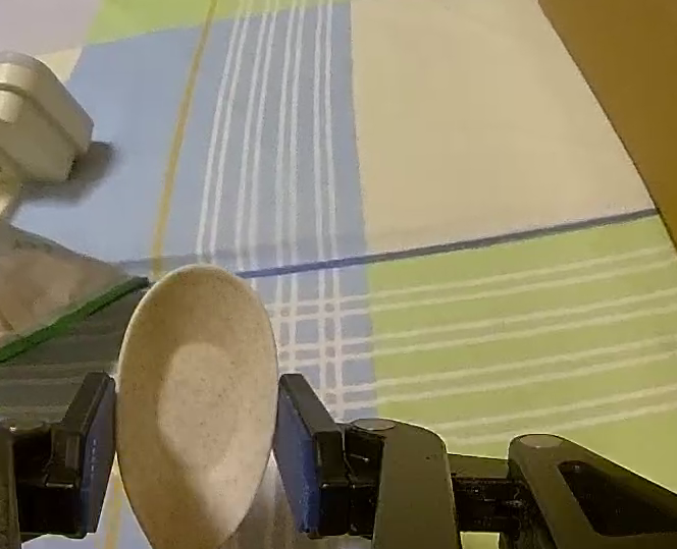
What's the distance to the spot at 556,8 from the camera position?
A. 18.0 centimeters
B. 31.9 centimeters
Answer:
B
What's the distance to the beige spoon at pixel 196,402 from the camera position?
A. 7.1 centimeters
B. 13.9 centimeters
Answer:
B
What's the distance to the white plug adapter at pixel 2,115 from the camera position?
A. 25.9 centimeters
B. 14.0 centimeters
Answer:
A
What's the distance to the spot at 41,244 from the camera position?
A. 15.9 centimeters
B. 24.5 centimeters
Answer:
B
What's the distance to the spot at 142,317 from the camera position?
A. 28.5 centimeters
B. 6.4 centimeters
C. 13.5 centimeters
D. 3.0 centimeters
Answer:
C
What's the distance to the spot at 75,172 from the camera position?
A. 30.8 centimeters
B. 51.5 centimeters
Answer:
A
